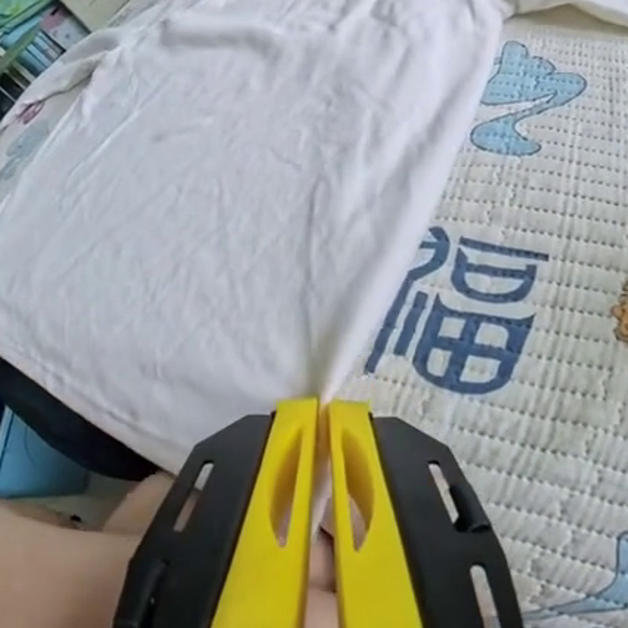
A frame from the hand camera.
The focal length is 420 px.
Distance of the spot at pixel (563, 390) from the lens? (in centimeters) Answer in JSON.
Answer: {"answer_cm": 20.5}
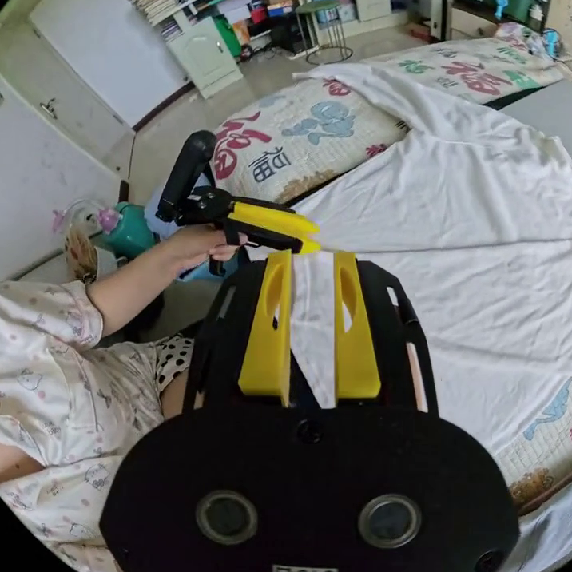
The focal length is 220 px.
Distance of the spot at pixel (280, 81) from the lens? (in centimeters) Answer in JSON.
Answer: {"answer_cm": 158.7}
